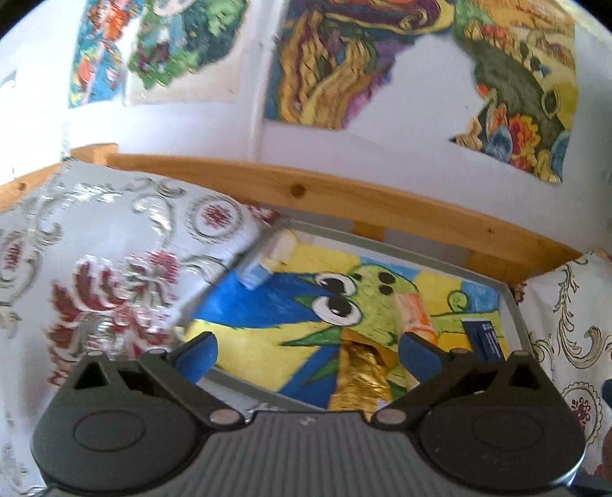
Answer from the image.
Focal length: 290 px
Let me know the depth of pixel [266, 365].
25.3 cm.
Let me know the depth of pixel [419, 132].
37.8 cm.
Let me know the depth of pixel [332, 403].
21.8 cm.
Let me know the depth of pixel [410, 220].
37.6 cm.
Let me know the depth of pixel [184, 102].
40.8 cm.
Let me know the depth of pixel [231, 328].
26.9 cm.
